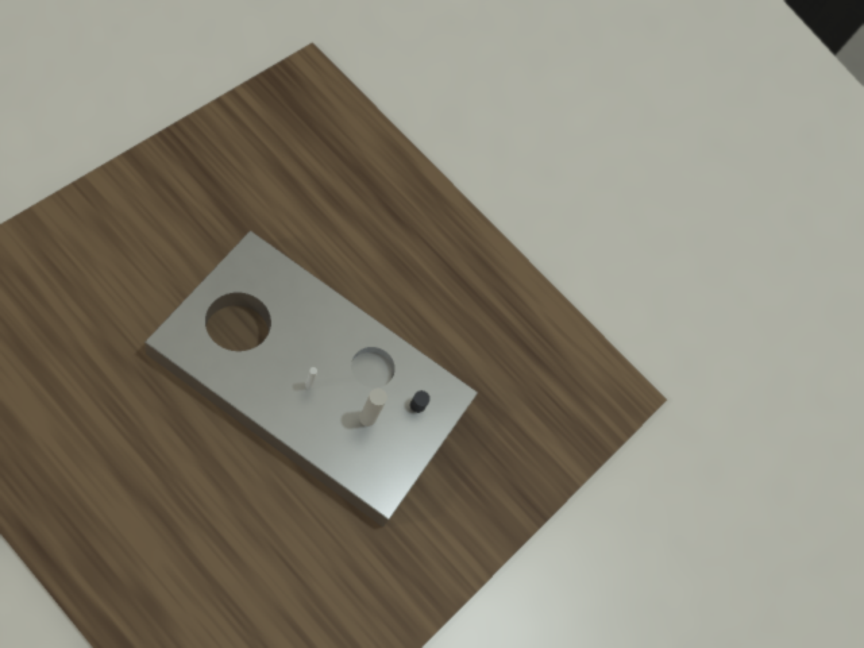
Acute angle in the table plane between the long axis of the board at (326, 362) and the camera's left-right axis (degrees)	33
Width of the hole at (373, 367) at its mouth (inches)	1
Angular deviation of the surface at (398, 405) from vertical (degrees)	90
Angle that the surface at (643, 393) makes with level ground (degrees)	0
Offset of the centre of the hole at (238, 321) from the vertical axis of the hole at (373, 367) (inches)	3
